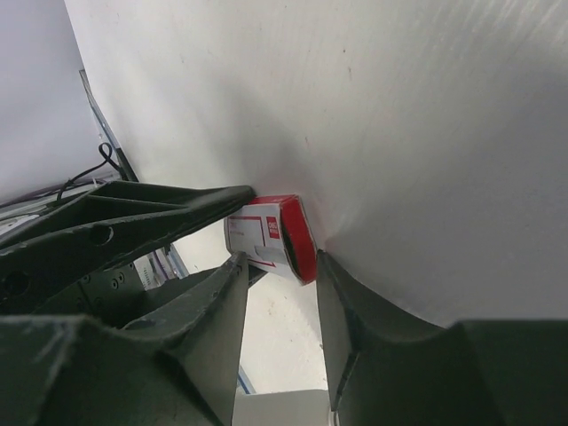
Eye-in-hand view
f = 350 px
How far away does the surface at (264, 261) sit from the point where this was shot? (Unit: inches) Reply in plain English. From the look of it, the surface at (264, 261) is 6.7 inches from the camera.
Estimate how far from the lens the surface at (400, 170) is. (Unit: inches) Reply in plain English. The surface at (400, 170) is at a depth of 3.9 inches.
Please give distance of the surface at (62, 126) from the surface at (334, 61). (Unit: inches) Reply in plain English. As the crow flies, the surface at (62, 126) to the surface at (334, 61) is 31.7 inches.
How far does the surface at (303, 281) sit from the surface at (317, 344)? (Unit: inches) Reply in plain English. The distance separating the surface at (317, 344) and the surface at (303, 281) is roughly 2.5 inches.
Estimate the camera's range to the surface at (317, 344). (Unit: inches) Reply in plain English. The depth of the surface at (317, 344) is 7.8 inches.
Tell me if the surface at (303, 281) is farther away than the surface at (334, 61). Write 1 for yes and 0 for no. 1
